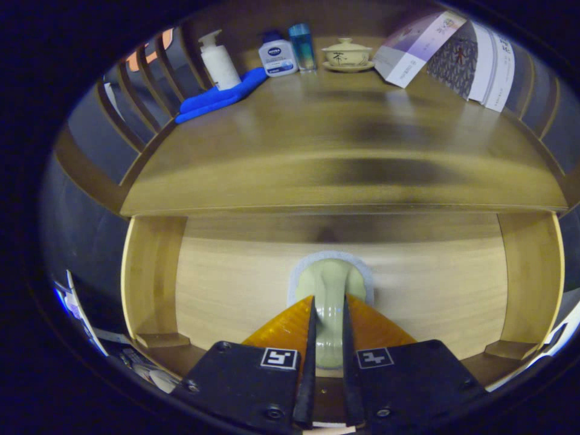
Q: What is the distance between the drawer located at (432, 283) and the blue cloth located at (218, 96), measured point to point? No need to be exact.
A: Approx. 419 mm
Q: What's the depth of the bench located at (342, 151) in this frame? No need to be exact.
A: Approx. 127 mm
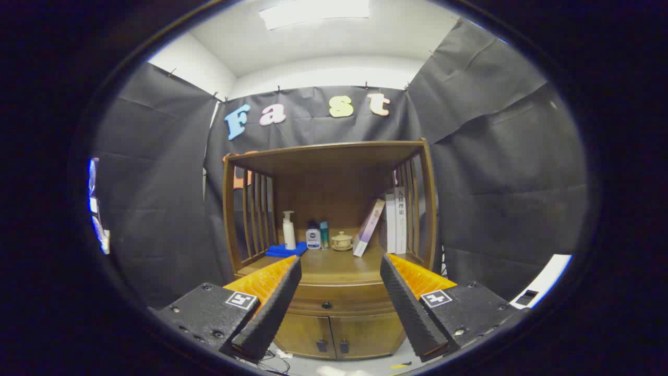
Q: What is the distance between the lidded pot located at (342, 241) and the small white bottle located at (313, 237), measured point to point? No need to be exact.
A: Approx. 130 mm
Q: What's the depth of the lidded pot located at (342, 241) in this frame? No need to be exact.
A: Approx. 638 mm
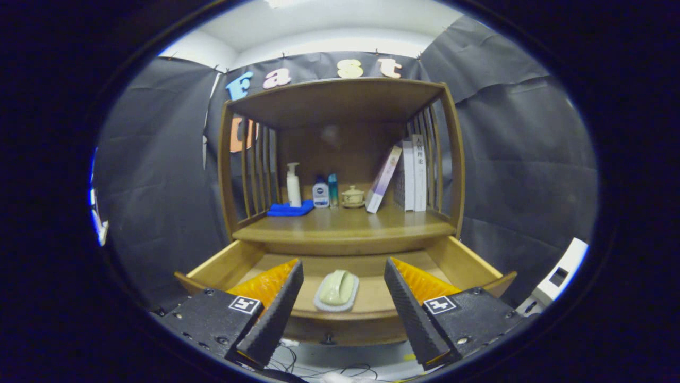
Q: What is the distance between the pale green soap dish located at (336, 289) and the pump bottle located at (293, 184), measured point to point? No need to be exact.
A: Approx. 441 mm
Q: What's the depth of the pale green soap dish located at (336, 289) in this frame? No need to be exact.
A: Approx. 271 mm
